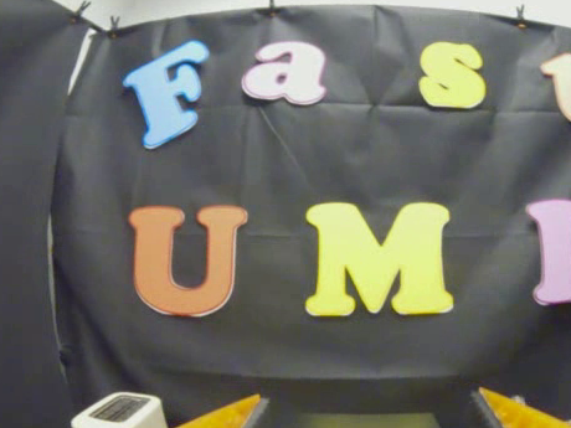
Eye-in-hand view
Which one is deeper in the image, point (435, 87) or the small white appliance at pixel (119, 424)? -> point (435, 87)
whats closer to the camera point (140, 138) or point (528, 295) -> point (528, 295)
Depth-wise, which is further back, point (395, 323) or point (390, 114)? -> point (390, 114)
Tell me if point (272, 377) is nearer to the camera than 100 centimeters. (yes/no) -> yes
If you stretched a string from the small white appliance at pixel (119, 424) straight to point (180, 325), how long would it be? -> 35.9 centimeters
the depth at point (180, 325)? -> 90.0 centimeters
